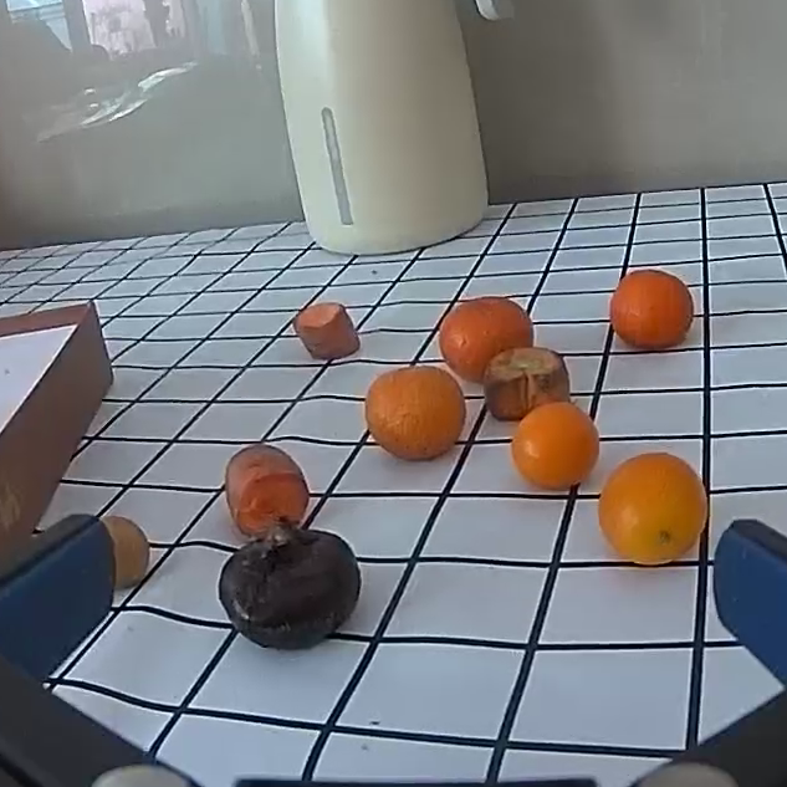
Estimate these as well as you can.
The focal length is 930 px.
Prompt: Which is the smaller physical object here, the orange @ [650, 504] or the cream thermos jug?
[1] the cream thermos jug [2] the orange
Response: [2] the orange

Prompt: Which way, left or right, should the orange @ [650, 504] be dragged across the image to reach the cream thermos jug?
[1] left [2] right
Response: [1] left

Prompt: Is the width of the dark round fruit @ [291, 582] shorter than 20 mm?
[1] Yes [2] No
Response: [2] No

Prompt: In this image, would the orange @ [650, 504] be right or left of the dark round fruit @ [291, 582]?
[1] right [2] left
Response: [1] right

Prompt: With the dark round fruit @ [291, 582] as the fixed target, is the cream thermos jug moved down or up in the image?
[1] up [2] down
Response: [2] down

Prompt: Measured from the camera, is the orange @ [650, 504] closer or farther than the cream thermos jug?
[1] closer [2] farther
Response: [1] closer

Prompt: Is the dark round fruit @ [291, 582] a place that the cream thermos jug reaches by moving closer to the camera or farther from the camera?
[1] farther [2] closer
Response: [2] closer

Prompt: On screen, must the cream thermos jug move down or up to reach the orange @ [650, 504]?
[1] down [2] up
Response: [1] down

